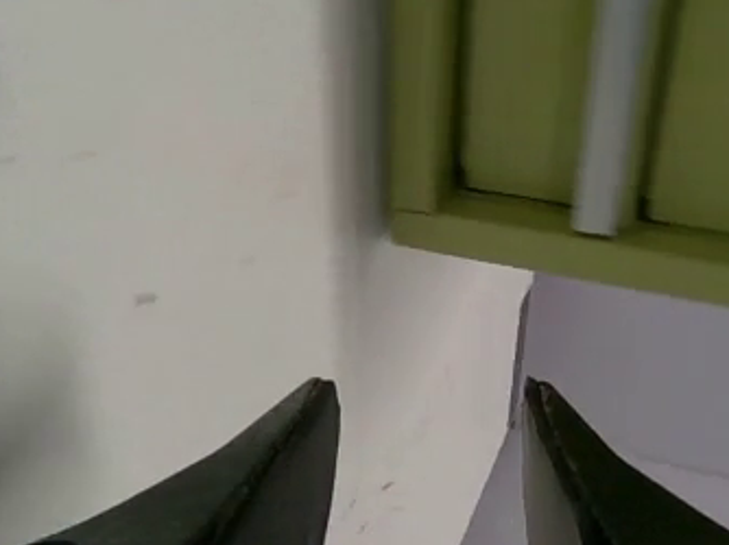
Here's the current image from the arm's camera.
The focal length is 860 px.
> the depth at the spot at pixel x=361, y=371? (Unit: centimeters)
30.2
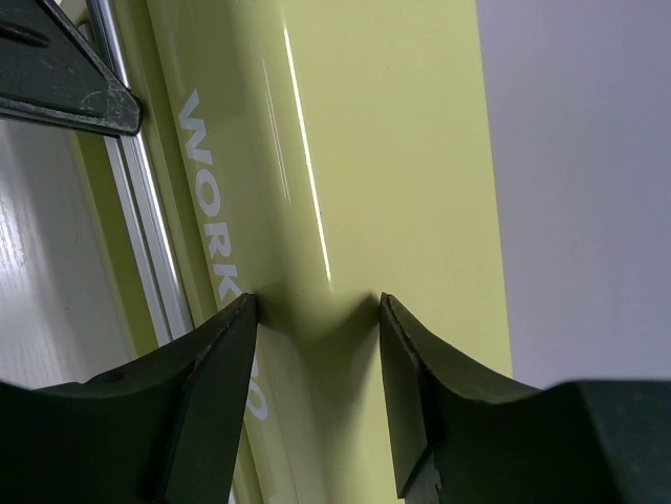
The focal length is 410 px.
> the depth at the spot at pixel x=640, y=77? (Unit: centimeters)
32.0
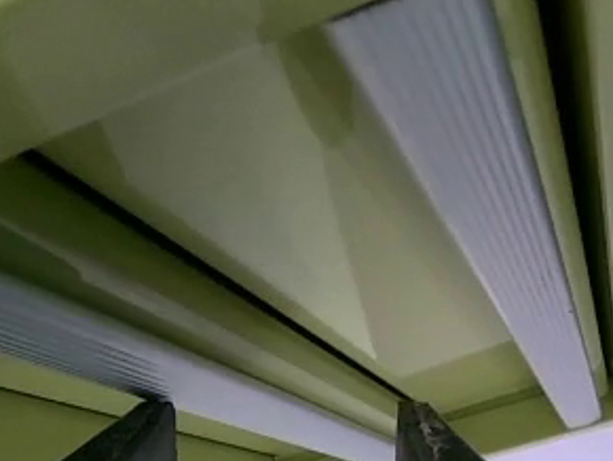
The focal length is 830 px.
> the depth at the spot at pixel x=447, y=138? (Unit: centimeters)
8.5
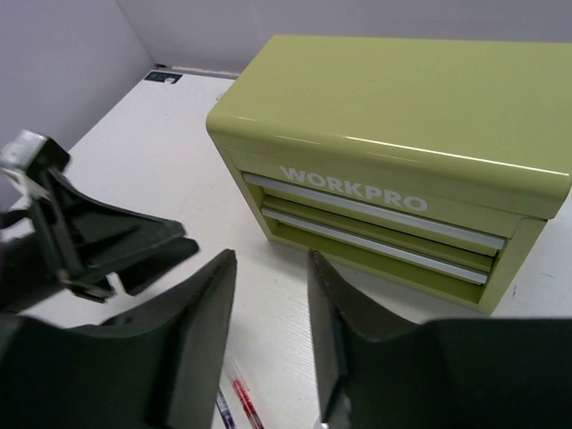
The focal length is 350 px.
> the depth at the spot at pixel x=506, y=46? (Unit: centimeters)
26.9
